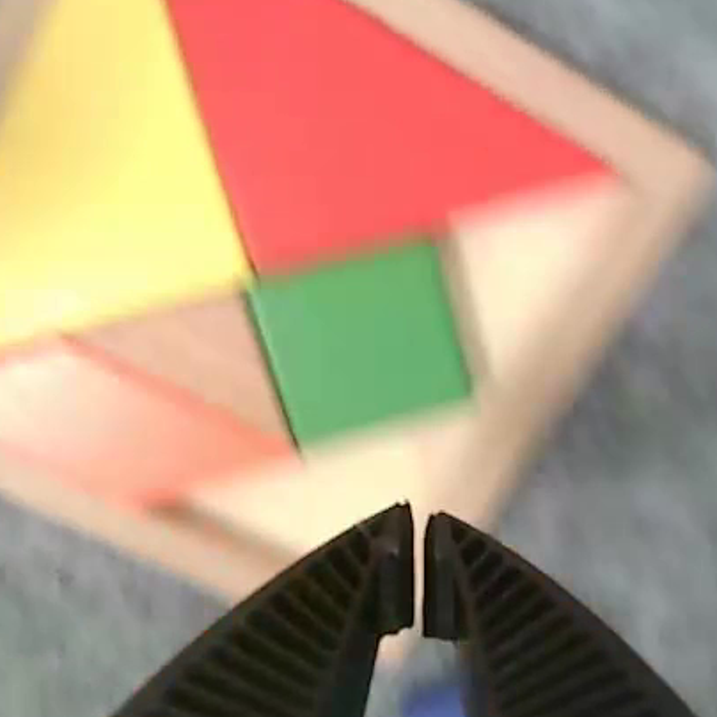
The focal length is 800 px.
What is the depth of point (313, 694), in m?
0.089
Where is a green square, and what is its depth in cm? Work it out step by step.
Pixel: (364, 338)
Edges: (269, 366), (455, 320)
Apparent span = √((455 - 269)² + (366 - 320)²) = 192 px
Actual span ≈ 3.6 cm
Depth = focal length · actual span / apparent span = 800 · 3.6 / 192 = 15.0 cm
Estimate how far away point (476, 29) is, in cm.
13.9
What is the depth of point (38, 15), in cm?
13.9
